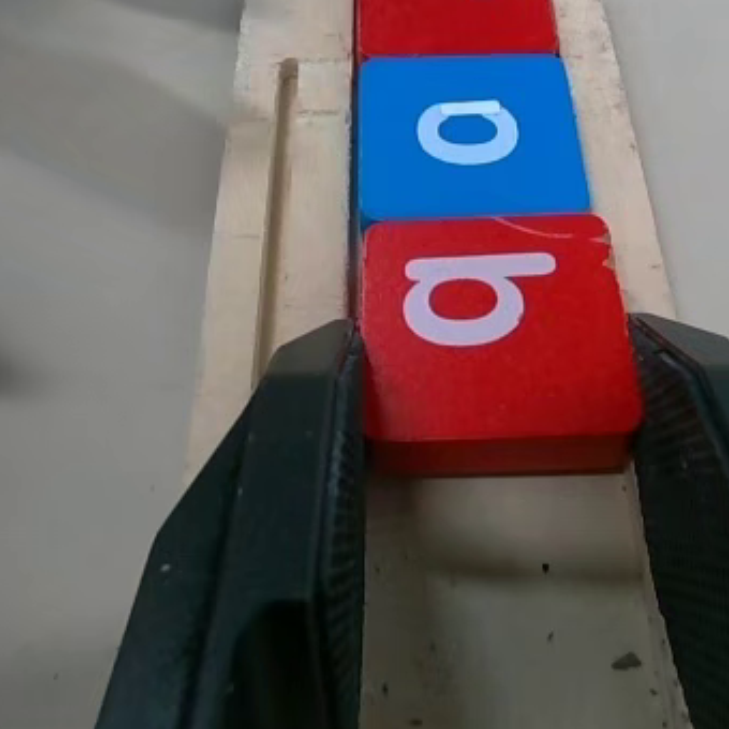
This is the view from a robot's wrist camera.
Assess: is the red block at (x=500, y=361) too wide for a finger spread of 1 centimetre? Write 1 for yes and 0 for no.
1
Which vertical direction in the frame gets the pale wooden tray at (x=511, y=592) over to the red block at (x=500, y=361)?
Up
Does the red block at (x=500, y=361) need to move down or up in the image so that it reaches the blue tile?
Up
